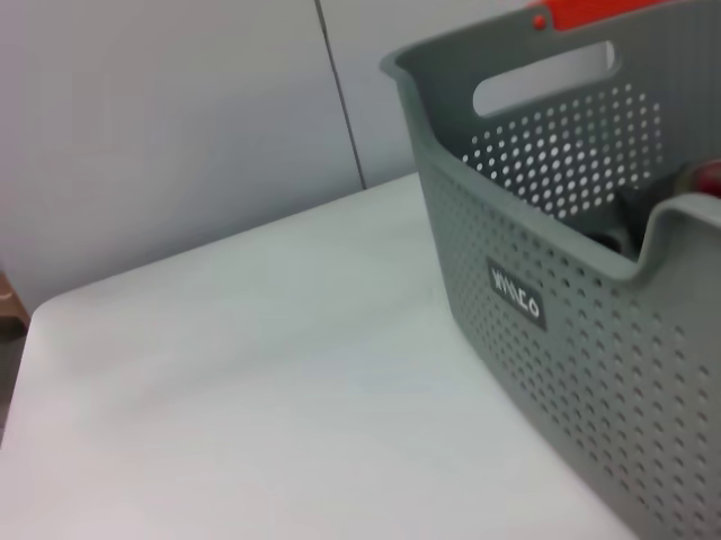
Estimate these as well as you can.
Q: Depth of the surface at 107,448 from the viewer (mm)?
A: Its depth is about 471 millimetres.
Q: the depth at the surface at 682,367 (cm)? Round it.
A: Approximately 23 centimetres.
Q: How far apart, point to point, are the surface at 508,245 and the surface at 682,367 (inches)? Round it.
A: 4 inches
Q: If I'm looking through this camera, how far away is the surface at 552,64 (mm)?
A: Roughly 777 millimetres from the viewpoint.
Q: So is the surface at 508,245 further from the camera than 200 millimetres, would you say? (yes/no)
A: Yes
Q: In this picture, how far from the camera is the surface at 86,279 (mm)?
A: Roughly 737 millimetres from the viewpoint.
